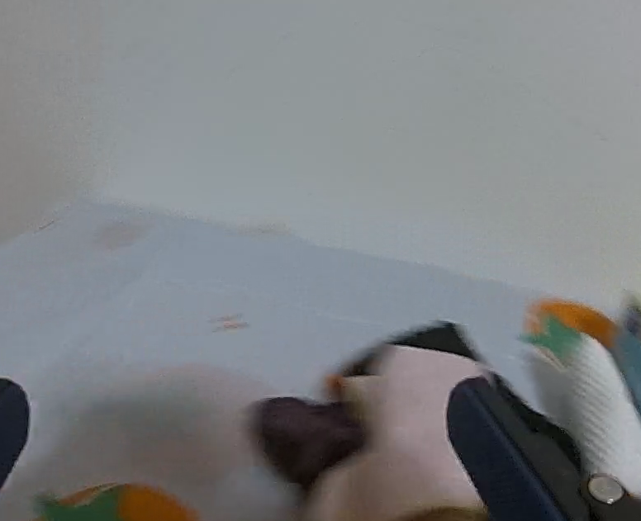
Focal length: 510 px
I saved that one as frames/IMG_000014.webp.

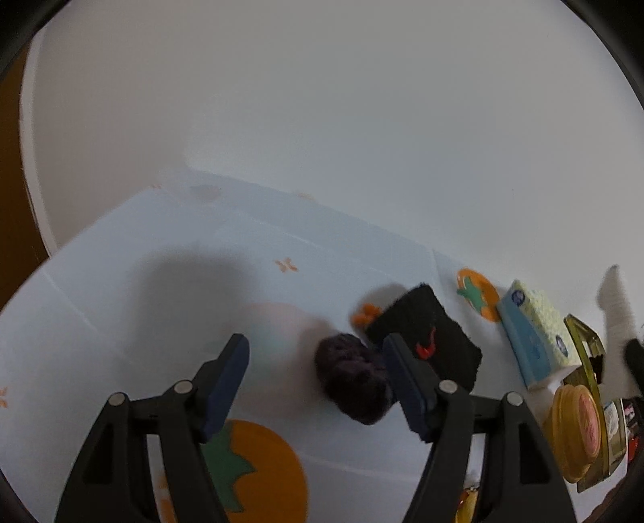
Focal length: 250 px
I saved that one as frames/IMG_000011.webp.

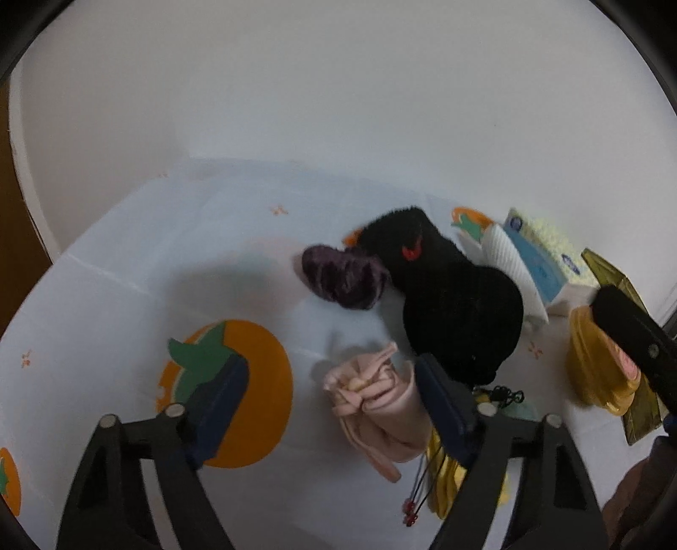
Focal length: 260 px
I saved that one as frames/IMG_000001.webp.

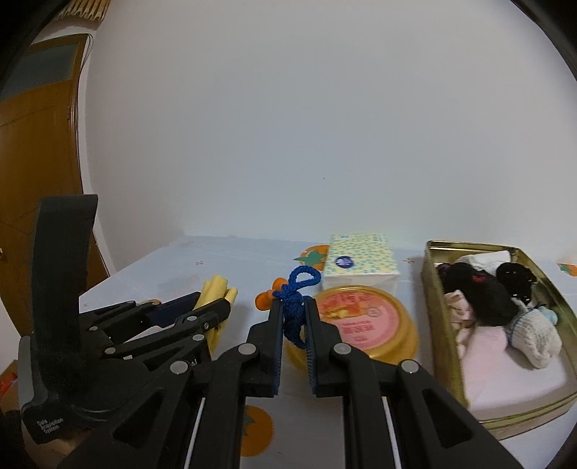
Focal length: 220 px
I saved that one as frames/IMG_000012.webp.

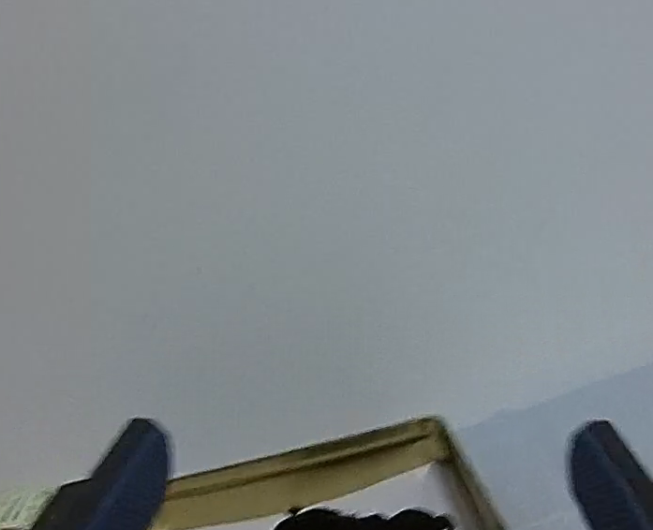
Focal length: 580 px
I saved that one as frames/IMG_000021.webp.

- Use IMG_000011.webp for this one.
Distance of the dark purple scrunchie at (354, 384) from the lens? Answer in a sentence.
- The camera is 118 millimeters from the dark purple scrunchie at (354, 384).
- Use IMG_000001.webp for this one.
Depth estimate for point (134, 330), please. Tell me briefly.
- 113 millimeters from the camera.
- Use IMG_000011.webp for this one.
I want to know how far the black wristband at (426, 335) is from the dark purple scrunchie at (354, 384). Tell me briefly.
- Just about 74 millimeters.
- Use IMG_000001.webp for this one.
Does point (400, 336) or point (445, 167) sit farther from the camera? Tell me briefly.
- Farther: point (445, 167)
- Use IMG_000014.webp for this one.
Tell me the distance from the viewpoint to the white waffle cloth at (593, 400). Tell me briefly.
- Roughly 238 millimeters.
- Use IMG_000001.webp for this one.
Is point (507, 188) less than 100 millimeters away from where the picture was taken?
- no
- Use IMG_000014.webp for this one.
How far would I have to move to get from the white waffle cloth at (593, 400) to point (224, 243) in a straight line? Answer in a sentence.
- It's about 293 millimeters.
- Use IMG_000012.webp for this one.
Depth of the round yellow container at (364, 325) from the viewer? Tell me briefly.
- Looks like 155 millimeters.
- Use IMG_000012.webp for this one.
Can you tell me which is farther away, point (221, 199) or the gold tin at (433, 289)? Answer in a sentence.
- Point (221, 199) lies farther out.
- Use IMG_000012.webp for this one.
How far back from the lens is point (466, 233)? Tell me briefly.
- 302 millimeters from the camera.
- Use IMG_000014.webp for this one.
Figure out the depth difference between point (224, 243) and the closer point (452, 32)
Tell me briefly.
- Around 80 millimeters deeper.
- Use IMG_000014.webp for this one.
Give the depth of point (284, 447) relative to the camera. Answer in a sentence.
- Point (284, 447) sits about 201 millimeters away.
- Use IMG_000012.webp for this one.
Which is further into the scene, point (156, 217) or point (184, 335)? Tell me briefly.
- Point (156, 217), I'd say.
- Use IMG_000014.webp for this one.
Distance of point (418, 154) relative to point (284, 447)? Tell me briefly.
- ~240 millimeters
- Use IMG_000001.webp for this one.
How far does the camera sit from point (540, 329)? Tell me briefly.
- About 159 millimeters from the camera.
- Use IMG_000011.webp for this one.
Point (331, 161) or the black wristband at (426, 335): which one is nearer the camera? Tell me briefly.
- Should be the black wristband at (426, 335).
